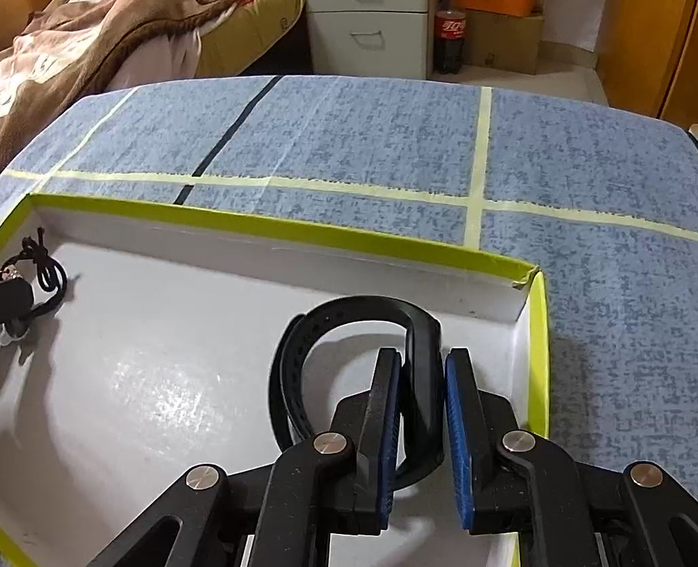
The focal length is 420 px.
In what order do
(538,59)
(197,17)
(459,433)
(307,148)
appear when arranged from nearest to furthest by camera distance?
(459,433), (307,148), (197,17), (538,59)

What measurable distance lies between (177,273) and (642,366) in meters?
0.199

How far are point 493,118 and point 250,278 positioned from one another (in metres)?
0.169

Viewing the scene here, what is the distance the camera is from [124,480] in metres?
0.125

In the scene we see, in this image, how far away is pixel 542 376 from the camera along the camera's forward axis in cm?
10.2

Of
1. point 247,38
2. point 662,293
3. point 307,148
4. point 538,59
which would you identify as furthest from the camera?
point 538,59

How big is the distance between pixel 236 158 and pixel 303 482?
0.203 meters

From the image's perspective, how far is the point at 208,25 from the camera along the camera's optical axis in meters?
0.812

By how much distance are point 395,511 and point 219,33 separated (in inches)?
40.83

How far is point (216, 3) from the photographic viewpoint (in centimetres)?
86.2

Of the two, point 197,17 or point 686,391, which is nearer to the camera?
point 686,391

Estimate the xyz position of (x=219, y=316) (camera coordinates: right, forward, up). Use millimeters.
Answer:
(-53, 163, -14)

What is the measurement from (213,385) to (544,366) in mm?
113

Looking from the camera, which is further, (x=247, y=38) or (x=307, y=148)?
(x=247, y=38)

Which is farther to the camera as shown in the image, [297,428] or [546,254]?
[546,254]

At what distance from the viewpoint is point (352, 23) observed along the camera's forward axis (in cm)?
109.8

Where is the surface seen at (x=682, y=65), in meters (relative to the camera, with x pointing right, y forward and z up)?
(0.679, 0.569, 0.458)

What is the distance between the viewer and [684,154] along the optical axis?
0.632ft

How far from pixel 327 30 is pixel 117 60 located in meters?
0.771

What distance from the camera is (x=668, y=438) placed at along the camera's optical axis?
0.108 m

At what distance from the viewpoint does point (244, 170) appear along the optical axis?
221 mm

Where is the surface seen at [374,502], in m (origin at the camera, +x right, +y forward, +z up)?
(0.003, 0.065, -0.038)

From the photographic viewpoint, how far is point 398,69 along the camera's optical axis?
119.4 cm
